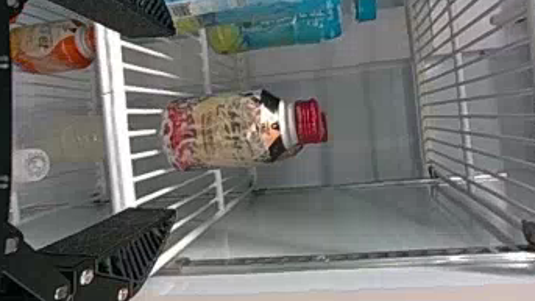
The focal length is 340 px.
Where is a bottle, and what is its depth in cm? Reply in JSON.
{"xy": [233, 130], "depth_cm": 27.0}
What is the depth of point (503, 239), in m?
0.258
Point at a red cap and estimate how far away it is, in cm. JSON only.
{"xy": [309, 116], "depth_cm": 27.9}
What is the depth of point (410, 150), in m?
0.549
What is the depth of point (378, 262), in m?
0.241
